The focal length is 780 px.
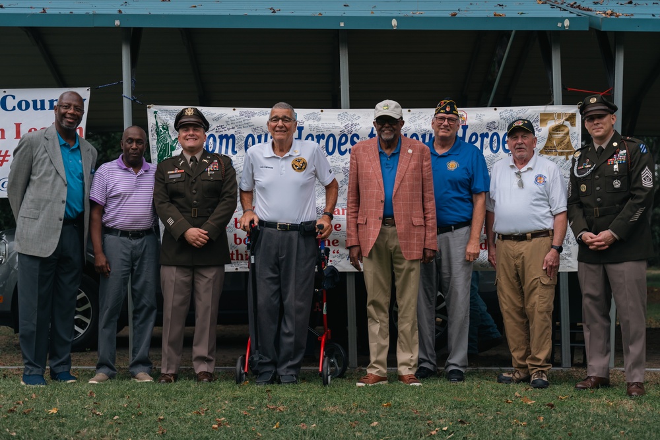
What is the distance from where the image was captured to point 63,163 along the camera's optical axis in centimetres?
602

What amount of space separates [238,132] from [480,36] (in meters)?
3.08

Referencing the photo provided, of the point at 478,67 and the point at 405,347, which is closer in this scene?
the point at 405,347

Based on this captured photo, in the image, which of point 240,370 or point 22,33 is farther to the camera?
point 22,33

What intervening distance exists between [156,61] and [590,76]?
16.9 feet

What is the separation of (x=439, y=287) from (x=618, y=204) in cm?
246

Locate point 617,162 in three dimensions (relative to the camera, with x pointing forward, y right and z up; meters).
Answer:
(5.55, 2.04, 0.41)

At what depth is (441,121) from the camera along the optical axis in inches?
242

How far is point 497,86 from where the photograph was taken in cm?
910

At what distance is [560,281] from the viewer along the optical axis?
712 centimetres

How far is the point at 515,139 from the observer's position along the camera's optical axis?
5977 millimetres

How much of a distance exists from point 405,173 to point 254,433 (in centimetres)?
236

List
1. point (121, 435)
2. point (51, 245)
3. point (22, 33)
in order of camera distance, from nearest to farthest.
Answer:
point (121, 435) < point (51, 245) < point (22, 33)

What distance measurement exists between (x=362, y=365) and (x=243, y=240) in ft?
5.59

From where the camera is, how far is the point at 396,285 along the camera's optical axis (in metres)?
5.99

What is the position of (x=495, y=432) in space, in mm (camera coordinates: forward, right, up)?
(4383, 928, -1193)

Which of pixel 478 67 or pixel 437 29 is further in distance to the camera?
pixel 478 67

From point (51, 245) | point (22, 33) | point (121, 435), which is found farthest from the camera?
point (22, 33)

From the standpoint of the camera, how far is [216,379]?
20.3ft

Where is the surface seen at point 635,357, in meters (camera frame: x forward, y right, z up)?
(5.52, 2.16, -0.97)

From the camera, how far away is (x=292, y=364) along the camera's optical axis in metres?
5.92

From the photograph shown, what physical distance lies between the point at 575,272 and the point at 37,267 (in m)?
4.71

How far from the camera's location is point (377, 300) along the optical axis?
19.4 feet
